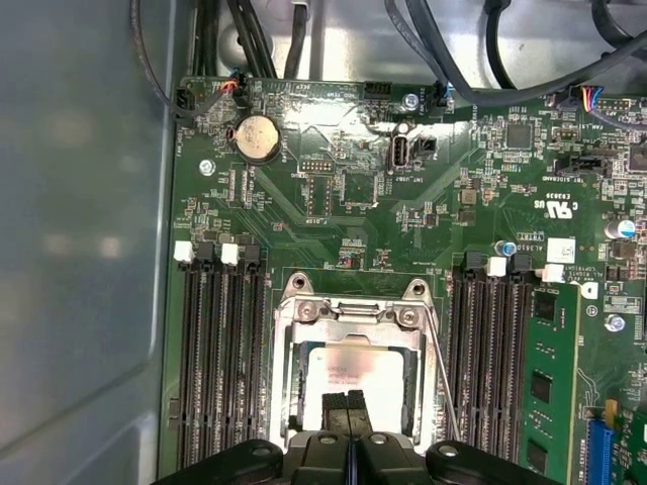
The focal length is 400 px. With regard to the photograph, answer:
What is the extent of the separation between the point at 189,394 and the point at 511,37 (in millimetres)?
236

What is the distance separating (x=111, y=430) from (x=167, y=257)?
76 millimetres

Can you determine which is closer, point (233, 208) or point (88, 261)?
point (88, 261)

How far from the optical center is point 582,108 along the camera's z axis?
187 mm

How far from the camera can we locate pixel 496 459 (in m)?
0.100

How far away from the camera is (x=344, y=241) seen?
0.619 feet

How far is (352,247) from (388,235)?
1.8 centimetres

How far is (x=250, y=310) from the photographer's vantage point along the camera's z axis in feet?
0.612

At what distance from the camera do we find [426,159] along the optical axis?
18.9 centimetres

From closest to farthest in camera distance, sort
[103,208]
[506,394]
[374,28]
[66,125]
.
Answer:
[66,125]
[103,208]
[506,394]
[374,28]

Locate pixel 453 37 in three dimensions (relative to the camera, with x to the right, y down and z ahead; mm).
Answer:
(67, -106, 202)

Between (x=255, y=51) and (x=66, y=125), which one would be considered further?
(x=255, y=51)

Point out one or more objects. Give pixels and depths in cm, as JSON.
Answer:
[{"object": "cpu cover", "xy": [285, 374], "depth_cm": 18.5}]

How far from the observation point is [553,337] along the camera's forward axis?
164 mm

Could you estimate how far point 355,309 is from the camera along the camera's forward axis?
0.182 m

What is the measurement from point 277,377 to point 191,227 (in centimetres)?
8.1

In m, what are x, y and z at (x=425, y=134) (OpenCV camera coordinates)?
(0.049, -0.053, 0.189)

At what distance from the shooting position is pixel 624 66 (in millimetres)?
197
